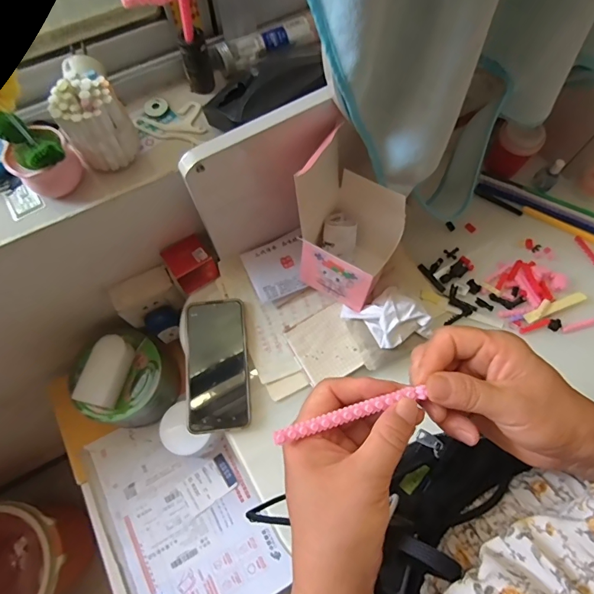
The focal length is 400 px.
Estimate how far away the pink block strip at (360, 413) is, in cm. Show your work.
Edge pixels: (273, 438), (425, 389)
Real span across the line of sight ≈ 9.5 cm
Apparent span = √((425 - 273)² + (438 - 389)²) = 160 px
Depth = focal length · real span / apparent span = 400 · 9.5 / 160 = 23.8 cm
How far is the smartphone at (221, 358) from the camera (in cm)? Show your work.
Edge pixels: (215, 300), (219, 430)
Real span across the line of sight ≈ 16.4 cm
Apparent span = √((219 - 215)² + (430 - 300)²) = 130 px
Depth = focal length · real span / apparent span = 400 · 16.4 / 130 = 50.5 cm
